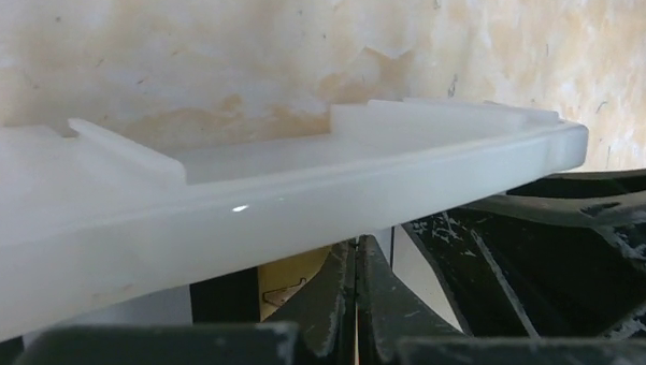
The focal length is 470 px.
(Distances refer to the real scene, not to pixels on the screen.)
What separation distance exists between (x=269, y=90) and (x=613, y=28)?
286 millimetres

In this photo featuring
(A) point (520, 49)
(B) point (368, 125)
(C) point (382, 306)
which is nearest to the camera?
(C) point (382, 306)

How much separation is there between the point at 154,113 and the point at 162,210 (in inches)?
2.42

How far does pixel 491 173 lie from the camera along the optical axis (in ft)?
0.389

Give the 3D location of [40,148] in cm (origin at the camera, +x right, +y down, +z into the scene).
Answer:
(-6.0, -0.7, 10.3)

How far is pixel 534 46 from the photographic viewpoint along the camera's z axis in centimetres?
24.5

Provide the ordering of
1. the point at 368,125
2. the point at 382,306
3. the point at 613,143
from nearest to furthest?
the point at 382,306
the point at 368,125
the point at 613,143

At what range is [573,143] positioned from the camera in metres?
0.137

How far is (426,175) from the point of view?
10.4 cm

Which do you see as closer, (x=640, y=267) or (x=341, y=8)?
(x=640, y=267)

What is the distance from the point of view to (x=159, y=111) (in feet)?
0.414

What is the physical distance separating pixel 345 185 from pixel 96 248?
0.149 ft

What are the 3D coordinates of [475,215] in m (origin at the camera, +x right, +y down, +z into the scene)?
(0.048, 0.010, 0.142)

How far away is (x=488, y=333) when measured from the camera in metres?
0.137

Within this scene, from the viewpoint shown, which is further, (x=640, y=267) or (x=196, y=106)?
(x=196, y=106)

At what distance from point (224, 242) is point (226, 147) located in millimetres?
66

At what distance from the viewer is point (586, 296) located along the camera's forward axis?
117 mm

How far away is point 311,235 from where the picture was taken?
0.292 ft

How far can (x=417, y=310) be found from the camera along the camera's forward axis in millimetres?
88

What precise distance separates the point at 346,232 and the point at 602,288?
7.1 centimetres

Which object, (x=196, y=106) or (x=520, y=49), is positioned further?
(x=520, y=49)

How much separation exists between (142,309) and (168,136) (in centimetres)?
4.9

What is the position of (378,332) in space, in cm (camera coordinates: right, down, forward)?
(0.9, 2.5, 7.6)
